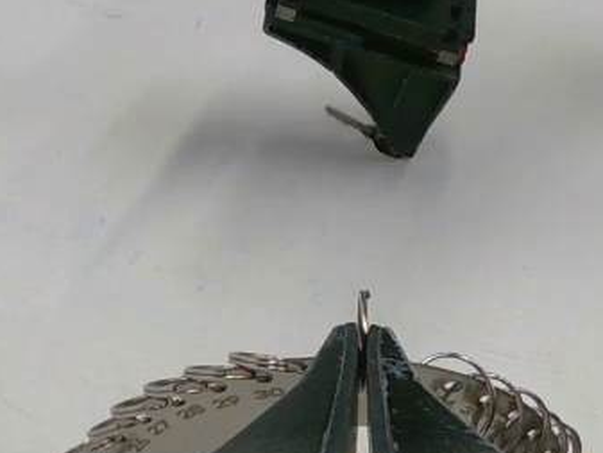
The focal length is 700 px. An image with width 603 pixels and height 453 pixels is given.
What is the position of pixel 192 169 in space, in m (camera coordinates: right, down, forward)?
(-0.063, -0.033, 0.422)

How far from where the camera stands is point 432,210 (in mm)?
383

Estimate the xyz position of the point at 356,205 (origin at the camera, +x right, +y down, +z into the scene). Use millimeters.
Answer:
(31, -12, 390)

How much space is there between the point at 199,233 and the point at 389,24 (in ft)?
0.478

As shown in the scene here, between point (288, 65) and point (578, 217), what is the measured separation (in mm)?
227

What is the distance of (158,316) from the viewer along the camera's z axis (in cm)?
34.4

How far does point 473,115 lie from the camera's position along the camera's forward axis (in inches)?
17.36

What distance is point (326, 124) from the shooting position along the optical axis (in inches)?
17.44

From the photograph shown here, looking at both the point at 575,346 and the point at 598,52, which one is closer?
the point at 575,346

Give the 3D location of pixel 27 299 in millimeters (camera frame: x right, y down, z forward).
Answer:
(-134, 36, 357)

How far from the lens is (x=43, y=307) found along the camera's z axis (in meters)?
0.353

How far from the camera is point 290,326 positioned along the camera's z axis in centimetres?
33.2

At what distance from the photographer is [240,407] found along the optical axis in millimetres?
300

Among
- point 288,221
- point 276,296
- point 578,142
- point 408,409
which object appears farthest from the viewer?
point 578,142

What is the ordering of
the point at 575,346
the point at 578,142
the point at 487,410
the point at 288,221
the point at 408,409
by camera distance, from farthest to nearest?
the point at 578,142 > the point at 288,221 > the point at 575,346 > the point at 487,410 > the point at 408,409

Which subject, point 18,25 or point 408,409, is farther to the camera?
point 18,25

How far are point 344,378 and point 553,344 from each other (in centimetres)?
23.2

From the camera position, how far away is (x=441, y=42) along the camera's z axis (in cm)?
33.8

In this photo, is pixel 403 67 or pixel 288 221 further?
pixel 288 221

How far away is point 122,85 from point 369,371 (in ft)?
1.341

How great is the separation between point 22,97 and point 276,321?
265 mm

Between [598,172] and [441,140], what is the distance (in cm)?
9.5

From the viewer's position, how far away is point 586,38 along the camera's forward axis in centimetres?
49.5
